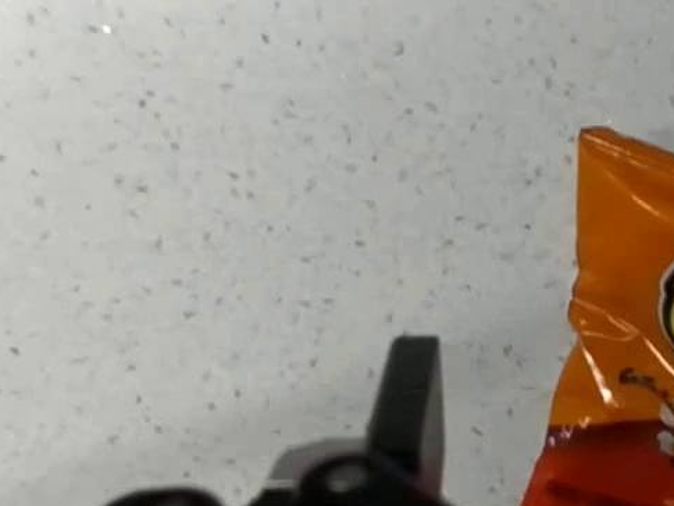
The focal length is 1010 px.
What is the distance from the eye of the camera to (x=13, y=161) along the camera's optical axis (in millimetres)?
304

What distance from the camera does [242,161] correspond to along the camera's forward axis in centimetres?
29.3

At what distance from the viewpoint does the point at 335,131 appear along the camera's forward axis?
11.30 inches

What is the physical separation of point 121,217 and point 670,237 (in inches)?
6.03

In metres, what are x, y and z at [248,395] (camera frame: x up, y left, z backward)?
(-0.041, 0.025, -0.304)

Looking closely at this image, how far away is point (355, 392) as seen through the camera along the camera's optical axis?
0.978ft

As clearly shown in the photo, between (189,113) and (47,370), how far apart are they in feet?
0.281

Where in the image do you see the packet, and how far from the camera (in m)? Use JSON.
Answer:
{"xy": [646, 324], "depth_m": 0.251}

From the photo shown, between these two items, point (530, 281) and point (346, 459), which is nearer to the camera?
point (346, 459)

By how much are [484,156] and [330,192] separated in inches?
1.75

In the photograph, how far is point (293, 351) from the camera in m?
0.299

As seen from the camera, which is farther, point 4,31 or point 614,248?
point 4,31

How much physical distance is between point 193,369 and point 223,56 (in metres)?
0.089

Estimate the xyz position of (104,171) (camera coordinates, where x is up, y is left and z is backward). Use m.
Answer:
(0.023, 0.063, -0.300)

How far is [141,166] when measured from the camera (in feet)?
0.977

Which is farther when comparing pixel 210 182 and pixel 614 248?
pixel 210 182

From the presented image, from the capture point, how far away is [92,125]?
29.8 cm

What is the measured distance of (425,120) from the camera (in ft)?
0.926
